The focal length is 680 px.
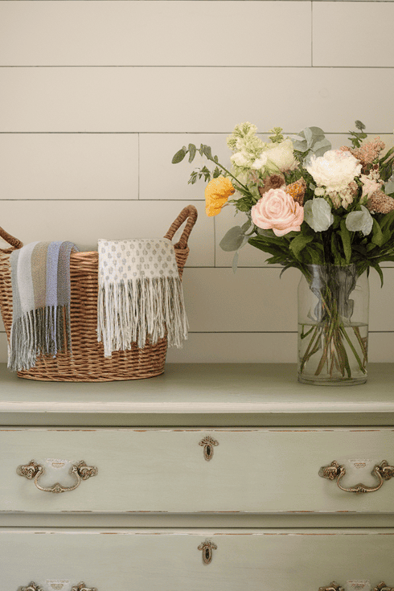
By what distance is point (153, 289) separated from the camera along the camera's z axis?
1.42 m

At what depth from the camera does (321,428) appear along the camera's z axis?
52.9 inches

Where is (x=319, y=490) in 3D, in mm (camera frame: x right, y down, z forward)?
(235, 375, 1342)

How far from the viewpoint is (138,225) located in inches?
69.1

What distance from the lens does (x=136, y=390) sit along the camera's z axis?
1407 millimetres

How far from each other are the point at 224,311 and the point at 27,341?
578 mm

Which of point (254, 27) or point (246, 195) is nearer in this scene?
point (246, 195)

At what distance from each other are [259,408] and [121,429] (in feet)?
0.87

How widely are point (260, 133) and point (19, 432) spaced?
950mm

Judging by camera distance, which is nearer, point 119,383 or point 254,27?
point 119,383

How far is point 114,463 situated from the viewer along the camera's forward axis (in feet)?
4.34

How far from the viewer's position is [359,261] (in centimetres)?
142

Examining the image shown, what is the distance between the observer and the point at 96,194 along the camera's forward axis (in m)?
1.74

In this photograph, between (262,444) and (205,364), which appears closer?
(262,444)

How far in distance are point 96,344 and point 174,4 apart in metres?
0.90

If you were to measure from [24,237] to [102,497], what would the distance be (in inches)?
28.7

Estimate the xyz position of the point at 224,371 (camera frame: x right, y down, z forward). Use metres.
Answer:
(0.07, 0.18, 1.65)

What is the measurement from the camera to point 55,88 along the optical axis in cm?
172

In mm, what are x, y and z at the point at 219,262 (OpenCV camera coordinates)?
(56, -85, 1762)

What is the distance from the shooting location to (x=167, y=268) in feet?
4.72

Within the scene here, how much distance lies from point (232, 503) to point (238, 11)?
1.19m
